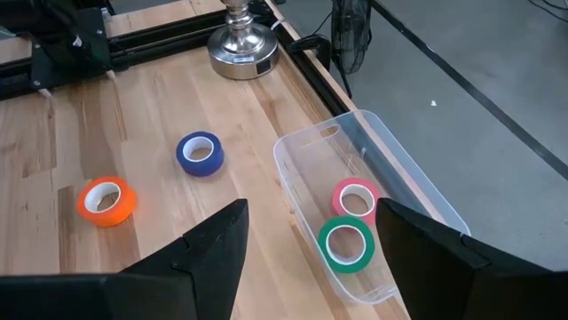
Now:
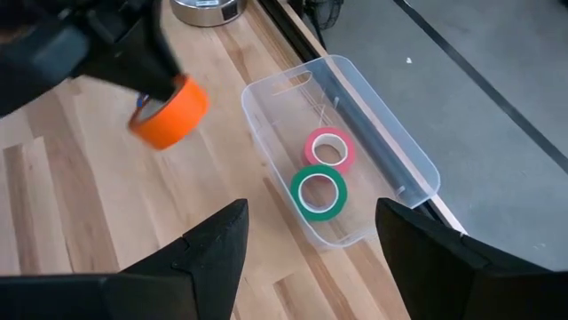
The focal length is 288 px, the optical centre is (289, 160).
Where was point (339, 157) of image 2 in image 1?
[366, 208]
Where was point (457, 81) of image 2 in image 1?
[484, 124]
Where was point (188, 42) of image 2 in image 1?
[224, 93]
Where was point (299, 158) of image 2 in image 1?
[327, 209]
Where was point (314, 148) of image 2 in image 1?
[342, 199]
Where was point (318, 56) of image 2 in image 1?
[347, 110]
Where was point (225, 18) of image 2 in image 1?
[259, 72]
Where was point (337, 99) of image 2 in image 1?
[364, 149]
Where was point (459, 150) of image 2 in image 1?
[490, 195]
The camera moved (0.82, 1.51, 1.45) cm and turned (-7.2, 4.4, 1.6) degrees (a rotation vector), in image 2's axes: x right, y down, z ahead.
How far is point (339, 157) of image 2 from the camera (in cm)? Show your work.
Match in image 1: (366, 208)
Lens distortion: small
Without the rotation = (366, 208) rotated by (7.2, -4.4, -1.6) degrees = (343, 169)
Shift in y = 169 − 157 = 12 px
Pixels from centre = 169 − 160 = 9 px
Depth = (focal length × move down − pixels from centre × move ahead) / shift = (288 × 1.51 − 9 × 1.45) / 12 = (434.88 − 13.05) / 12 = 421.83 / 12 = 35.2 cm
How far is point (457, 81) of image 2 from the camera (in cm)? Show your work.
Match in image 1: (484, 124)
Lens distortion: small
Without the rotation = (484, 124) rotated by (7.2, -4.4, -1.6) degrees = (456, 84)
Shift in y = 84 − 81 = 3 px, too small to triangulate
Estimated depth ≈ 159.4 cm
